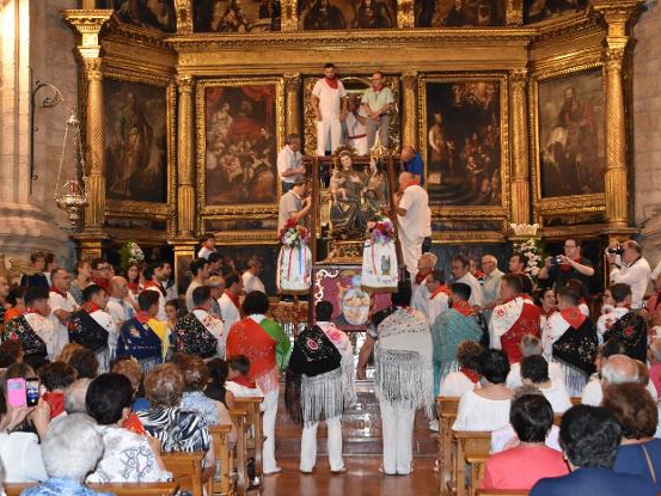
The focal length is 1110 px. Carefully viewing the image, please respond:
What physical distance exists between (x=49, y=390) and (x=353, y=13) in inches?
712

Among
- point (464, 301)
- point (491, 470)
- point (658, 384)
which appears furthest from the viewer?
point (464, 301)

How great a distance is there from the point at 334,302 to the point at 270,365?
4.95 m

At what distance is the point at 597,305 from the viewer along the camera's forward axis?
20149 mm

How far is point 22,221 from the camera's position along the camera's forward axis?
1865 cm

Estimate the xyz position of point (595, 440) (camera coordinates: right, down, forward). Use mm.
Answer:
(1234, 895, 5163)

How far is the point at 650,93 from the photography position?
22.1 m

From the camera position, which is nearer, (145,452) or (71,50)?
(145,452)

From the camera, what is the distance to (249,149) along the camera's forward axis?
2406 centimetres

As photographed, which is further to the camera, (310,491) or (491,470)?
(310,491)

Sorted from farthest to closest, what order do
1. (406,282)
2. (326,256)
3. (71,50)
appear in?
(71,50) > (326,256) > (406,282)

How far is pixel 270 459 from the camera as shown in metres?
11.8

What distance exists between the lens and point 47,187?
21.1m

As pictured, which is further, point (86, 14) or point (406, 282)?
point (86, 14)

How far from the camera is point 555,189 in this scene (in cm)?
2337

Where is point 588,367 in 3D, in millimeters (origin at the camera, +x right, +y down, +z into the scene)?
(2707, 1253, 11639)

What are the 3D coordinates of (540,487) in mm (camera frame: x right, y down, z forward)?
(962, 1093, 5074)

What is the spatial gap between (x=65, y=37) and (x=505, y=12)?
30.7 feet

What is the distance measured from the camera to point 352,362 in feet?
38.6

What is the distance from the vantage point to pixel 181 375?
760 centimetres

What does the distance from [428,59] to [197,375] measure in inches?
655

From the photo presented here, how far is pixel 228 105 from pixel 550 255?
24.9 feet

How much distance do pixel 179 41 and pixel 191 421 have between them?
57.2 ft
